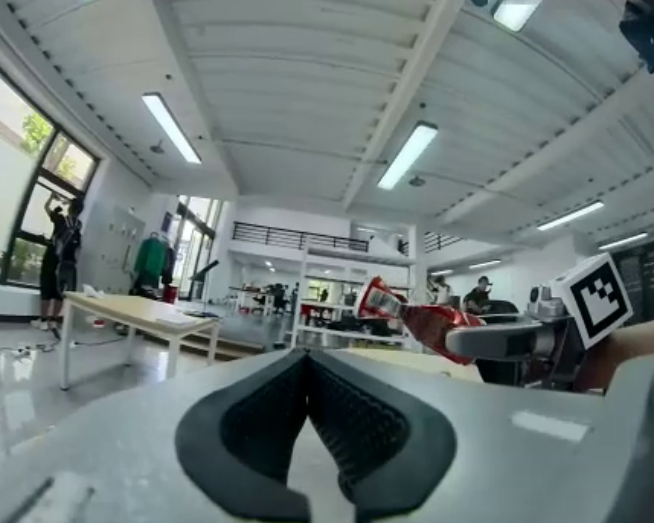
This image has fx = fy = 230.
Out of pixel x=247, y=25 and pixel x=142, y=151, which is closer in? Pixel x=247, y=25
Would pixel x=191, y=325 be farther from the viewpoint than pixel x=226, y=104? No
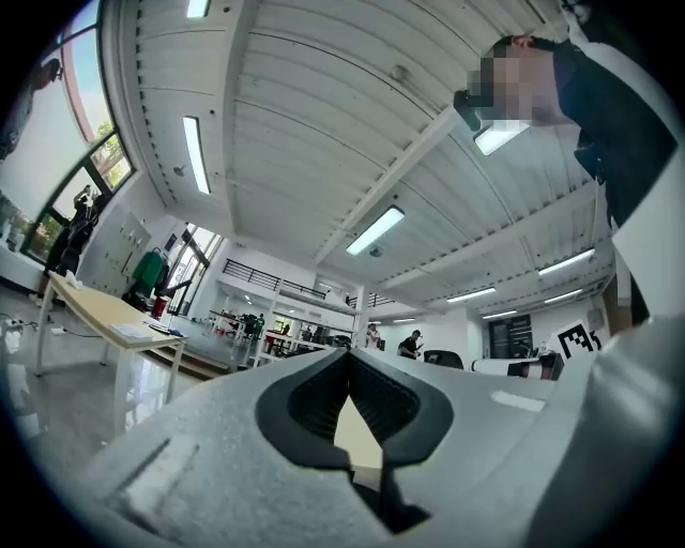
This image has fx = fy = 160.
Out of pixel x=417, y=248 and pixel x=363, y=204, which is closer in? Pixel x=363, y=204
Would pixel x=465, y=332 be farther from the viewpoint than pixel x=401, y=308? No
